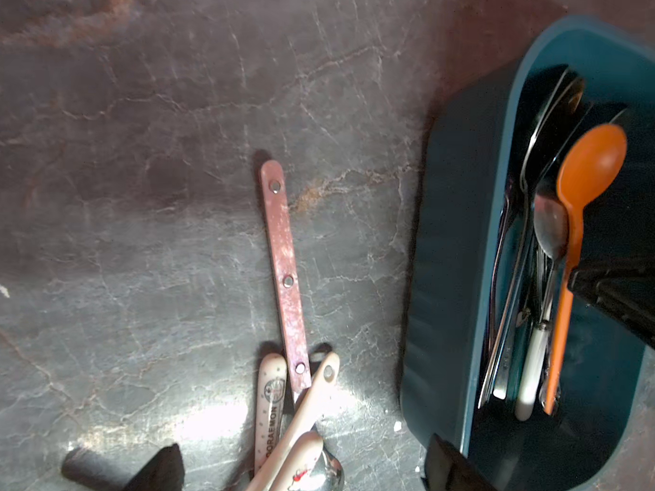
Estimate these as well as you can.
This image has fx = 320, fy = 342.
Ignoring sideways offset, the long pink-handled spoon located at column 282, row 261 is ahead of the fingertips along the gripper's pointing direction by 9.0 cm.
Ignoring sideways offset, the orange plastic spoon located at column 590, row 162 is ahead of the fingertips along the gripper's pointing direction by 14.5 cm.
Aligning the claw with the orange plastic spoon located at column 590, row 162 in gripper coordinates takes 17.6 cm right and 5.8 cm up.
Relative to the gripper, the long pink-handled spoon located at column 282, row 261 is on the left.
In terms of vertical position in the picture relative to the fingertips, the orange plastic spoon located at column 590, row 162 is further up.
